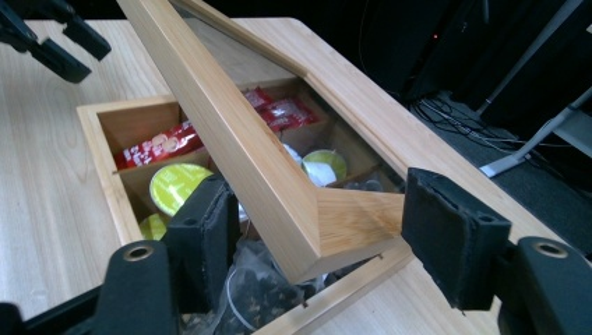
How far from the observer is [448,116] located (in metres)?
1.882

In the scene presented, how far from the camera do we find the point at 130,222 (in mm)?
188

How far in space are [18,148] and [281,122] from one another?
0.822 feet

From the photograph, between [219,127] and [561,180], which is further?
[561,180]

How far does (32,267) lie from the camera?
0.733ft

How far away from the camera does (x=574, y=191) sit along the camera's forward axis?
1670 millimetres

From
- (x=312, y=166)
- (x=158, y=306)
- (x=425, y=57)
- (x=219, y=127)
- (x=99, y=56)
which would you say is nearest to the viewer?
(x=158, y=306)

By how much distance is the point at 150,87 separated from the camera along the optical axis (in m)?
0.394

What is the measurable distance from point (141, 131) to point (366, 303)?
25.6 centimetres

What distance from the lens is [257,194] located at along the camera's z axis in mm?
88

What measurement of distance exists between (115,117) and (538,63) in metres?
2.097

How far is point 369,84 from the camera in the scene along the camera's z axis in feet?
1.816

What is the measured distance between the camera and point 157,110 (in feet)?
0.894

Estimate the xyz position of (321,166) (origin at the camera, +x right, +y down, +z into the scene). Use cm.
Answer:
(2.5, -0.1, 28.3)

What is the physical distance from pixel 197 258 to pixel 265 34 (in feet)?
1.930

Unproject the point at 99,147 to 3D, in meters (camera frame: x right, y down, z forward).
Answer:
(-0.143, -0.015, 0.221)

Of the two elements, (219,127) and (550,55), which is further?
(550,55)
